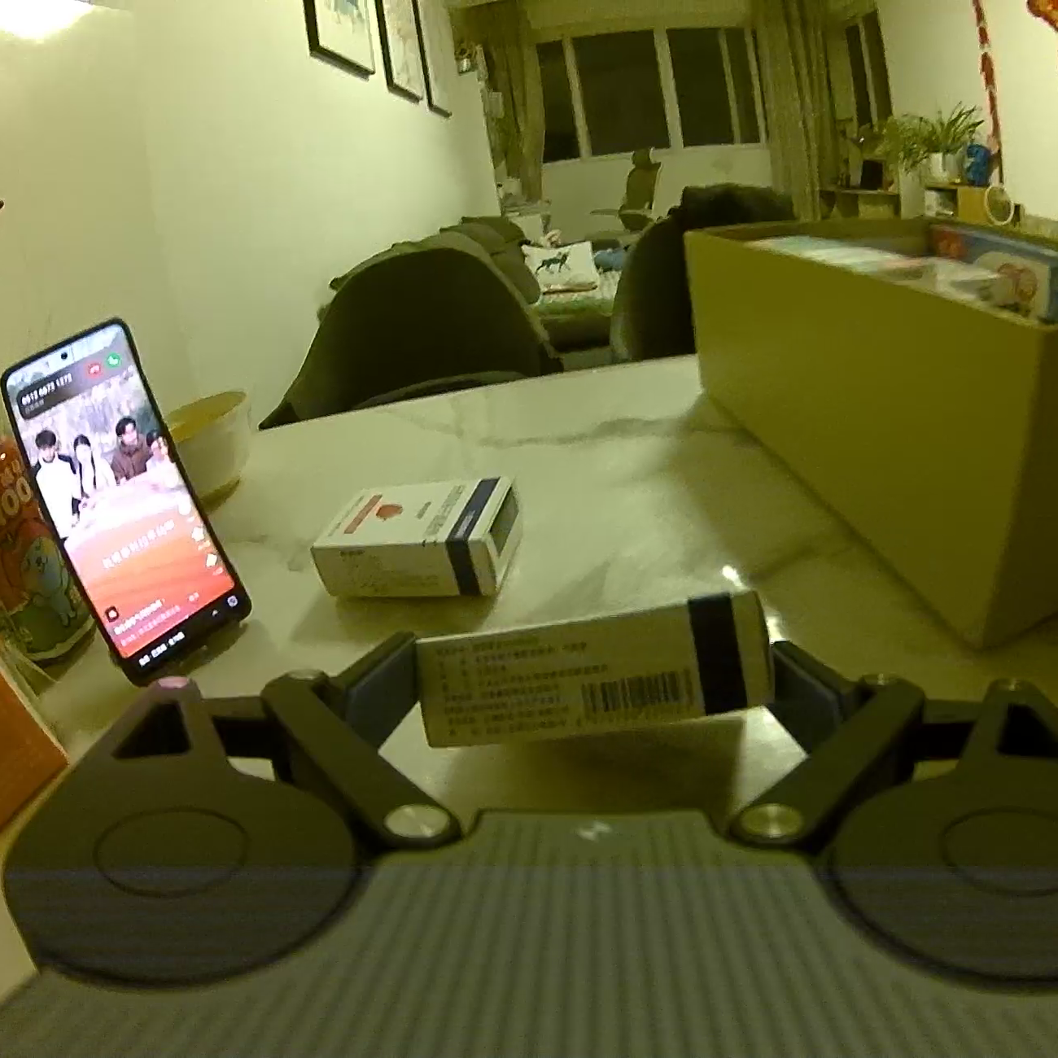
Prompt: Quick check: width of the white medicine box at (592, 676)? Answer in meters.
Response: 0.026 m

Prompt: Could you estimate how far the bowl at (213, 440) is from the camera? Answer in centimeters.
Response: 36.1 cm

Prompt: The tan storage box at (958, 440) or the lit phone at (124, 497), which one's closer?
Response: the tan storage box

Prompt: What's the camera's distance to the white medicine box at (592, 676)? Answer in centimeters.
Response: 13.1 cm

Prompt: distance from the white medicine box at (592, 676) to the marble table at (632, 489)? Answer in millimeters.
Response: 190 mm

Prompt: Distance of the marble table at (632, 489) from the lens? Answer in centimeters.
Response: 31.4 cm

